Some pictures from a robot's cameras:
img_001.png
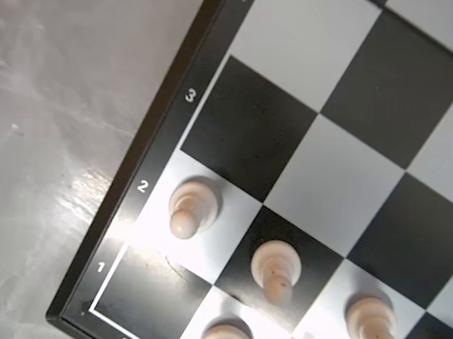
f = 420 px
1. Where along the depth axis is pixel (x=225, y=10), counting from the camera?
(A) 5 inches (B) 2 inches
(A) 5 inches
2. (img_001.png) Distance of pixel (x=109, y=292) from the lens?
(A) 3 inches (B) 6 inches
(B) 6 inches
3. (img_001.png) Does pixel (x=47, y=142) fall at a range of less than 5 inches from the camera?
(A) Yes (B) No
(B) No
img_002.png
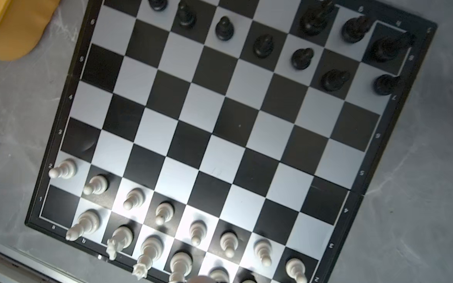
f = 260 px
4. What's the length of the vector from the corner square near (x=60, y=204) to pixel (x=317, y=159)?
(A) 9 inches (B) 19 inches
(A) 9 inches
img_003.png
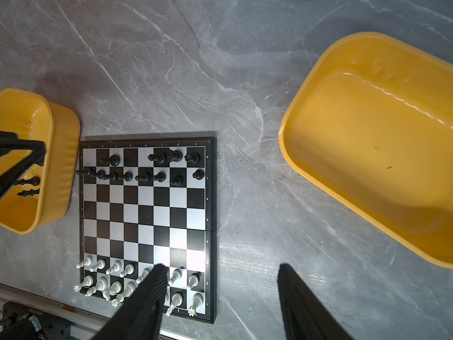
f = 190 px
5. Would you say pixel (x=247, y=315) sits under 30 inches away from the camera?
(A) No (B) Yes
(B) Yes
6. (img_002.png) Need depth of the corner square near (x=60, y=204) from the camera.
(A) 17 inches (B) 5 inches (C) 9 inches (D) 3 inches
(C) 9 inches
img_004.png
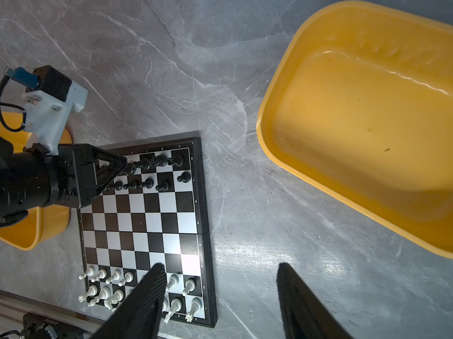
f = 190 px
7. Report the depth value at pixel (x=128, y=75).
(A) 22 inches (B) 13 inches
(B) 13 inches
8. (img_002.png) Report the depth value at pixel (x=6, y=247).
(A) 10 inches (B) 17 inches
(A) 10 inches
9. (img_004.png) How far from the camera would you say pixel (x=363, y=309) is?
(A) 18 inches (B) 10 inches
(B) 10 inches
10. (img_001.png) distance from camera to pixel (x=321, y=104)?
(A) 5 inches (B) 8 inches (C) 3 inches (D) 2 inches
(A) 5 inches
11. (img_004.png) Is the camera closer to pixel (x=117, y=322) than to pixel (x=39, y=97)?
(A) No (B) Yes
(B) Yes
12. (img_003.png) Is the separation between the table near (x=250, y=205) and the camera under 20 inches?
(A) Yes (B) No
(A) Yes
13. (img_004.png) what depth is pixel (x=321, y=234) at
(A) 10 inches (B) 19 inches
(A) 10 inches
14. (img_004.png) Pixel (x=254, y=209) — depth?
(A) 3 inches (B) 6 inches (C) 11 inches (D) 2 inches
(C) 11 inches
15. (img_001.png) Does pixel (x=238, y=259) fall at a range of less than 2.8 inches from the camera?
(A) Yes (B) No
(B) No
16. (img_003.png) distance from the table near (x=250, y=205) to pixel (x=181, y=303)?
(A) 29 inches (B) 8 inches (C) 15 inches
(B) 8 inches
